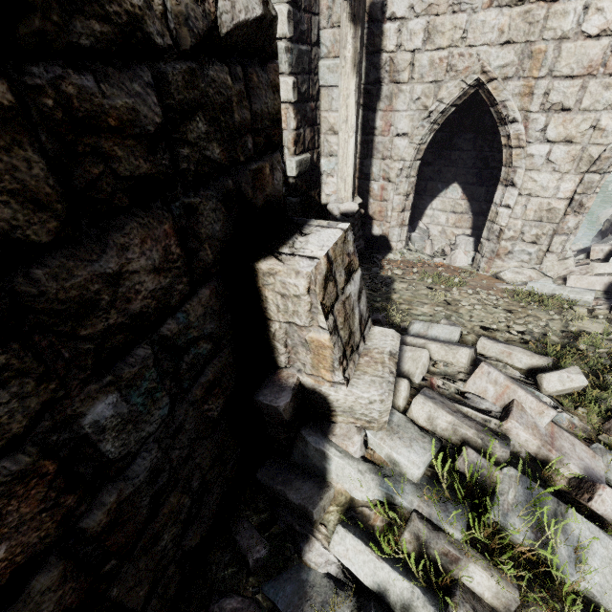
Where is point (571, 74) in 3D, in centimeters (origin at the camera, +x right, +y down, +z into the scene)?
(376, -329, 434)

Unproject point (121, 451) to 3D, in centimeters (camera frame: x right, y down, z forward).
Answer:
(-79, 62, 131)

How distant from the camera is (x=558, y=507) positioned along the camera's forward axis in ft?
6.31

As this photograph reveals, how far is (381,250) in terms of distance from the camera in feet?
23.0

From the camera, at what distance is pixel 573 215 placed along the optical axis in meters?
5.12

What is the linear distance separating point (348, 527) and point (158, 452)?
134 cm

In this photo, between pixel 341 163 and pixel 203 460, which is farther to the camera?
pixel 341 163

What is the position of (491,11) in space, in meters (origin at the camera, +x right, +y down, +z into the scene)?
(2.66, -4.22, 4.39)

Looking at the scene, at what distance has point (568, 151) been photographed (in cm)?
477

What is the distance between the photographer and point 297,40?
16.7 ft

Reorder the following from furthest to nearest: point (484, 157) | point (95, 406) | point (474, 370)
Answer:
1. point (484, 157)
2. point (474, 370)
3. point (95, 406)

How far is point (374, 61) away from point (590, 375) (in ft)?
18.8

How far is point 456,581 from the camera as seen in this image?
1.77 metres

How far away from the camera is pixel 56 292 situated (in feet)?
3.11

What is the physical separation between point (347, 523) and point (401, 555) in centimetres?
36

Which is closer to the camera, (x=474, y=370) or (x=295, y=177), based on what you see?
(x=474, y=370)

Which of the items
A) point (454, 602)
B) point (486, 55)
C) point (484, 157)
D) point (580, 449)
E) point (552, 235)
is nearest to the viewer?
point (454, 602)

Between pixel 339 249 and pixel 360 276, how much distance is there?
45 centimetres

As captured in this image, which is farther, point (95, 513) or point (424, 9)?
point (424, 9)

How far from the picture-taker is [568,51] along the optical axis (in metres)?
4.24

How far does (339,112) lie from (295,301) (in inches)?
167

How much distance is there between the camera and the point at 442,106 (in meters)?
5.22

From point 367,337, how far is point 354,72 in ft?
13.5
